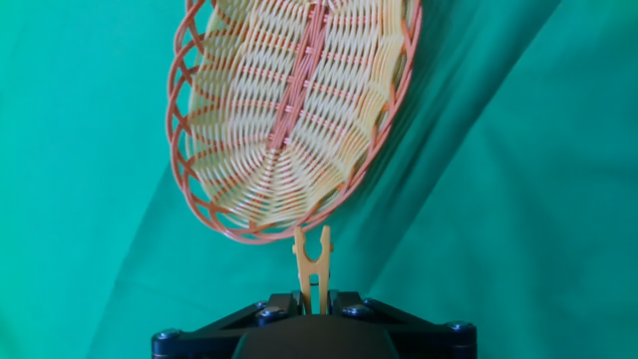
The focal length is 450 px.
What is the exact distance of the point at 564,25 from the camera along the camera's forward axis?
249mm

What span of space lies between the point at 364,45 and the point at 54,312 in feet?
1.201

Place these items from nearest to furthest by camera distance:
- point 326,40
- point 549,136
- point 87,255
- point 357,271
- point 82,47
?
point 549,136 → point 326,40 → point 357,271 → point 82,47 → point 87,255

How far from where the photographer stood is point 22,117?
395 mm

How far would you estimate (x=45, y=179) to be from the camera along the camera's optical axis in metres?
0.395

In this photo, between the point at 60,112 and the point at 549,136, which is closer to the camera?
the point at 549,136

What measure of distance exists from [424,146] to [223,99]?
0.462ft

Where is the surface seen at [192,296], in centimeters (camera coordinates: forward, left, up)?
(36.0, 10.3, -9.7)

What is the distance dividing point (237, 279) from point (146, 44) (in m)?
0.192

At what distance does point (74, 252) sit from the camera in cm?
39.6

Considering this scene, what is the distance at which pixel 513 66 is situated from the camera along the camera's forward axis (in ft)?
0.855

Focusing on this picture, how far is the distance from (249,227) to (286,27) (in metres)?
0.134

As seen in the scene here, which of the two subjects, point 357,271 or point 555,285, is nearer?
point 555,285

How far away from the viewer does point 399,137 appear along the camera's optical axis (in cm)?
28.8

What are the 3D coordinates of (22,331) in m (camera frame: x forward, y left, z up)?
(0.432, 0.288, -0.150)

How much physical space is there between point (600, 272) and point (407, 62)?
6.50 inches

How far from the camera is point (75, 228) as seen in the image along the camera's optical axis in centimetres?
39.1

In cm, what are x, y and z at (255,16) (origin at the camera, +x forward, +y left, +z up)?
(29.8, 4.4, 10.5)

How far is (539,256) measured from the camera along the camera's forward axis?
0.271 meters

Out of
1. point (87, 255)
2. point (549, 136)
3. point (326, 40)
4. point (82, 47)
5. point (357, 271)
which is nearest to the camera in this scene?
point (549, 136)

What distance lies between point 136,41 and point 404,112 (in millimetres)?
212

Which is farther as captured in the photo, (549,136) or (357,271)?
(357,271)

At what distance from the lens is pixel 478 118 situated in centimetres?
27.1
